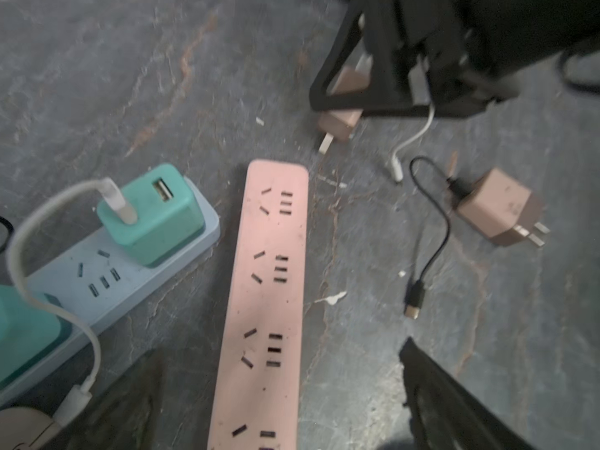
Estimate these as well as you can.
1. In this wrist-cam shot, is the teal charger seen at column 168, row 225 on the left or the right side of the fingers?
left
2. Would a move to the left bring the gripper in line with the pink power strip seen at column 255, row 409?
yes
3. How far in front of the end effector tip, along its axis, is the teal charger seen at column 168, row 225? No need to be exact. Spell it out.
five centimetres
